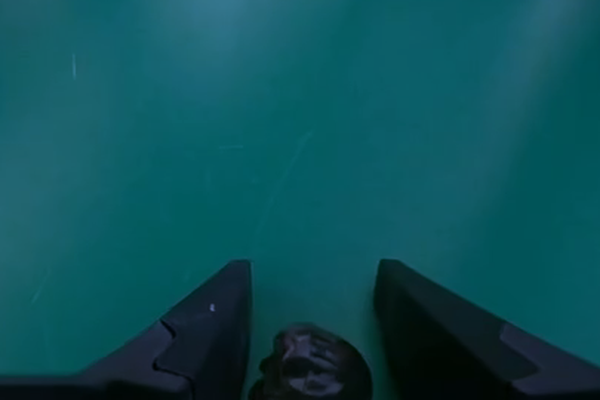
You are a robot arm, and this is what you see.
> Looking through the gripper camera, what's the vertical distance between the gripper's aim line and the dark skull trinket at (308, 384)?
down by 0.6 cm
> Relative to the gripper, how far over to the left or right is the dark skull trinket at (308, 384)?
left by 0.4 cm
